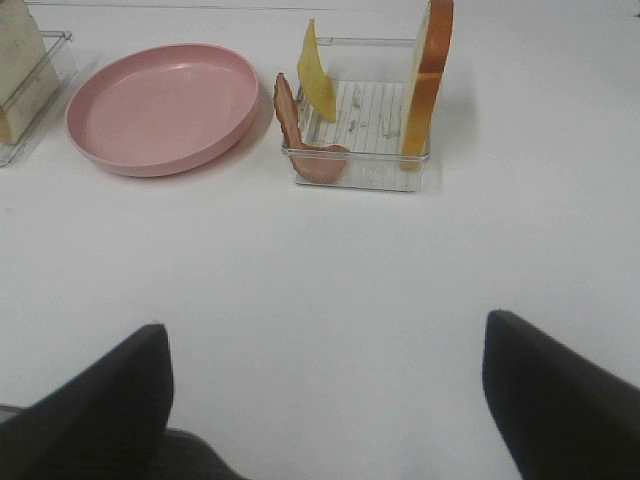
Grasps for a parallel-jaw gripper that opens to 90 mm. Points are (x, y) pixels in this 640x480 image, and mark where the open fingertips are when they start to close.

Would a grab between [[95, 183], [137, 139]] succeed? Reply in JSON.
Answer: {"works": true}

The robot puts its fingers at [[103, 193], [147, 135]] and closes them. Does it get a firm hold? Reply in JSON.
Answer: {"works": true}

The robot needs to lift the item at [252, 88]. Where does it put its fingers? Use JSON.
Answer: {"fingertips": [[110, 192], [139, 135]]}

